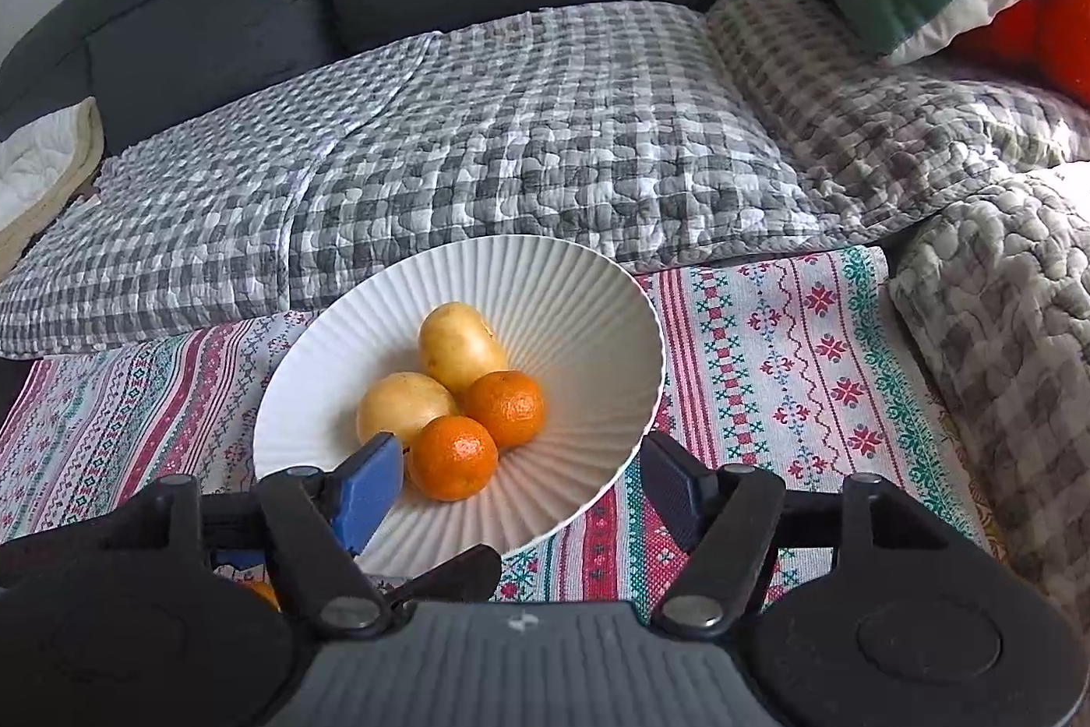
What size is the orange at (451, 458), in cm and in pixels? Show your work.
Actual span ≈ 3.5 cm
Edges: (422, 429), (481, 488)
Span in the image = √((481 − 422)² + (488 − 429)²) = 83 px
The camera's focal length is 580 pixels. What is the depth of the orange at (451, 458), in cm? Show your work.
Depth = focal length × actual span ÷ span in the image = 580 × 3.5 ÷ 83 = 24.5 cm
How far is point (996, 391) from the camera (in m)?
0.20
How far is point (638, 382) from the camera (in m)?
0.24
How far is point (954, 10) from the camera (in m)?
0.27
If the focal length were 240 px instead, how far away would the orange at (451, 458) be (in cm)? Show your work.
Depth = focal length × actual span ÷ span in the image = 240 × 3.5 ÷ 83 = 10.1 cm
